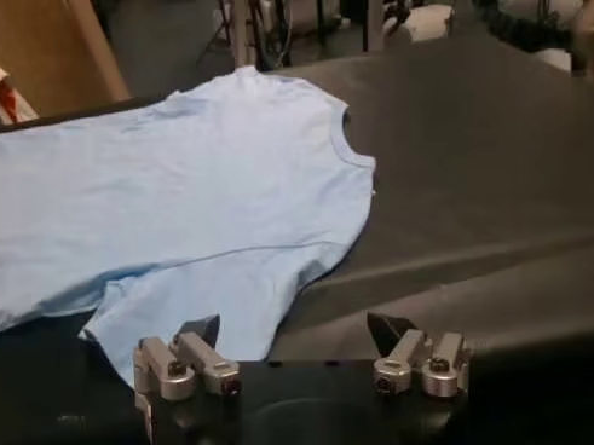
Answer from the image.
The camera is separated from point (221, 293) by 34.0 cm.
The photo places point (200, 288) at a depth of 34.9 cm.
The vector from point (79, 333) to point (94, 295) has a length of 4.4 cm.
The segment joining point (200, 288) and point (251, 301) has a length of 5.2 cm.
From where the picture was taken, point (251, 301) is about 32.8 cm away.
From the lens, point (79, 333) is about 32.8 cm away.
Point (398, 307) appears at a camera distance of 32.1 cm.
